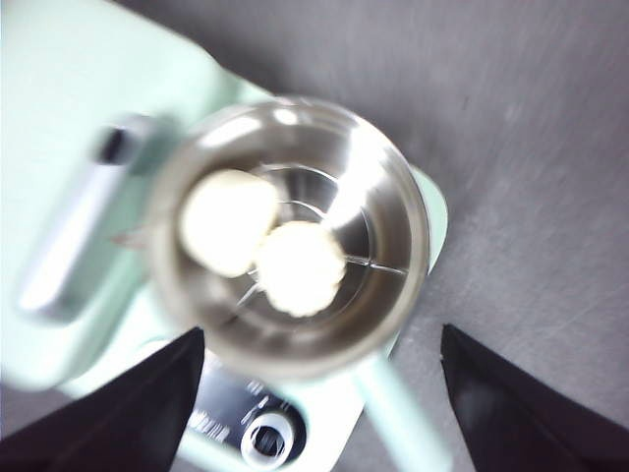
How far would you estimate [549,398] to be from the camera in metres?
0.083

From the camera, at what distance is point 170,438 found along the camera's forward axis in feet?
0.332

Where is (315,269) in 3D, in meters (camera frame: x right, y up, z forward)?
(-0.004, -0.020, 0.256)

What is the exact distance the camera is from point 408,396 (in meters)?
0.254

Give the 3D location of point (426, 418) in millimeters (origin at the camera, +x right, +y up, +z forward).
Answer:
(59, -105, 255)

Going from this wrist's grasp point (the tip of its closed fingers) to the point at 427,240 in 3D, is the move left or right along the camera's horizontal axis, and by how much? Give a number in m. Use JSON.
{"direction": "right", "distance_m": 0.053}

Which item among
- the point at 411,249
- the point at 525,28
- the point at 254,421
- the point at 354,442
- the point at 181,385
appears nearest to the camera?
the point at 181,385

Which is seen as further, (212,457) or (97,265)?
(212,457)

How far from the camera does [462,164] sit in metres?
0.381

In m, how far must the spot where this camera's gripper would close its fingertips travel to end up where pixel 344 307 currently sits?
0.155

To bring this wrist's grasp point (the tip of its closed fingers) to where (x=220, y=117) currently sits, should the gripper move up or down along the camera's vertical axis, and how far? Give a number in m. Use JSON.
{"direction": "up", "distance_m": 0.092}

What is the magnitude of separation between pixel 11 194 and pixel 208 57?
0.159m

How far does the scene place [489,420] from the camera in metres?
0.093

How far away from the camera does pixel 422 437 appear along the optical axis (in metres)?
0.248

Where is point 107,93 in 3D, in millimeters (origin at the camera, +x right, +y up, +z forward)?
(-143, 94, 296)

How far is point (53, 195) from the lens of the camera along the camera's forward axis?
0.959 ft

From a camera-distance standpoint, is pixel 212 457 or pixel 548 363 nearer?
pixel 212 457

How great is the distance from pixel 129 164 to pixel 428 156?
0.240 metres

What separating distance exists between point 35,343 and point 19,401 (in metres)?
0.132

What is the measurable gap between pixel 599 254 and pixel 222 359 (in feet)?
1.045

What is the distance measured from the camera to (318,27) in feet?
1.284

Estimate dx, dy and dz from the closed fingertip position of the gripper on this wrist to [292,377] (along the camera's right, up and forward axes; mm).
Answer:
(-17, -44, 107)

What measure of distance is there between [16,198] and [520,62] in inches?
15.93

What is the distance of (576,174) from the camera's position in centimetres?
37.8

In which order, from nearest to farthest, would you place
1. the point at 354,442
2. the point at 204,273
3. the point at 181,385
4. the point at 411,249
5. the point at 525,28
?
the point at 181,385 → the point at 411,249 → the point at 204,273 → the point at 354,442 → the point at 525,28

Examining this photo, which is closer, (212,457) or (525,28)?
(212,457)

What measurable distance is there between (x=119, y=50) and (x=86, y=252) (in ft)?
0.443
